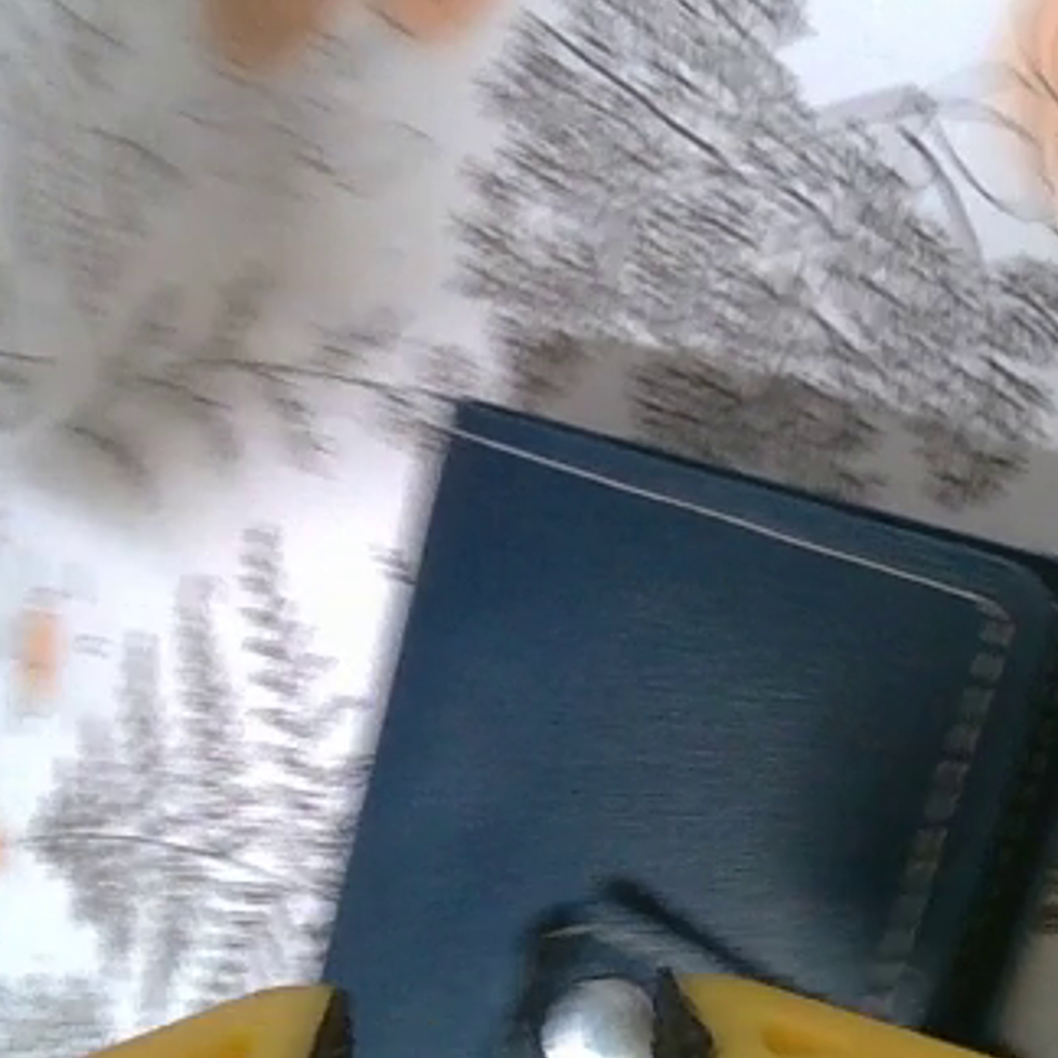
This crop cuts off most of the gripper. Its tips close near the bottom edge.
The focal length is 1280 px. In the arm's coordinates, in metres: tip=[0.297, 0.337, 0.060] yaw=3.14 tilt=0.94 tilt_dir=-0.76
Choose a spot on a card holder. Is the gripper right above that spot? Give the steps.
Card holder: at (713, 720)
Going straight down, the gripper lands at: (733, 983)
Offset right in the image: about 0.000 m
Offset up in the image: about 0.024 m
Image right, in the arm's axes = (cos(yaw), sin(yaw)) = (cos(3.14), sin(3.14)) = (-1.000, 0.002)
Image up, in the arm's axes = (-sin(yaw), cos(yaw)) = (-0.002, -1.000)
Move = offset right * image right + offset up * image up = 0.000 * (-1.000, 0.002) + 0.024 * (-0.002, -1.000) = (0.000, -0.024) m
Goal = tip + move = (0.297, 0.337) + (0.000, -0.024) = (0.297, 0.313) m
Distance to move = sqrt(0.000^2 + (-0.024)^2) = 0.024 m
Lined up (within 0.02 m)? 0.024 >= 0.02, so no
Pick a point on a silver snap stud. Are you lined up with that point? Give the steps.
Silver snap stud: at (592, 1026)
Going straight down, the gripper lands at: (733, 983)
Offset right in the image: about -0.014 m
Offset up in the image: about -0.005 m
Image right, in the arm's axes = (cos(yaw), sin(yaw)) = (cos(3.14), sin(3.14)) = (-1.000, 0.002)
Image up, in the arm's axes = (-sin(yaw), cos(yaw)) = (-0.002, -1.000)
Move = offset right * image right + offset up * image up = -0.014 * (-1.000, 0.002) + (-0.005) * (-0.002, -1.000) = (0.014, 0.005) m
Goal = tip + move = (0.297, 0.337) + (0.014, 0.005) = (0.311, 0.342) m
Distance to move = sqrt(0.014^2 + 0.005^2) = 0.015 m
Lined up (within 0.02 m)? 0.015 < 0.02, so yes
